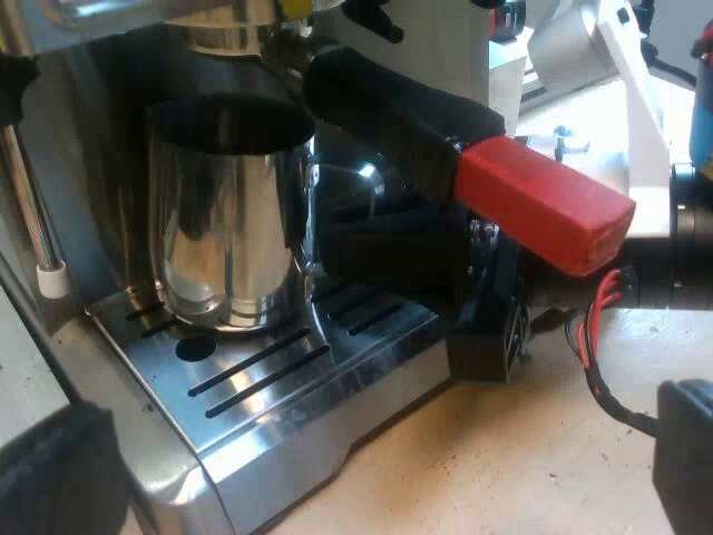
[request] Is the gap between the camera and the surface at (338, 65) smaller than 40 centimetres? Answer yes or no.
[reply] Yes.
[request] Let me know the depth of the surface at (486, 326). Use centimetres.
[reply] 22.5
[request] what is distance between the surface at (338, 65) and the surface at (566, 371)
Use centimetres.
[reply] 23.9
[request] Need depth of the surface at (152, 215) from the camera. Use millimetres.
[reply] 303
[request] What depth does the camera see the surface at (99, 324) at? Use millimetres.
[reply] 333
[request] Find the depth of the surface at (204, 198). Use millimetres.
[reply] 279
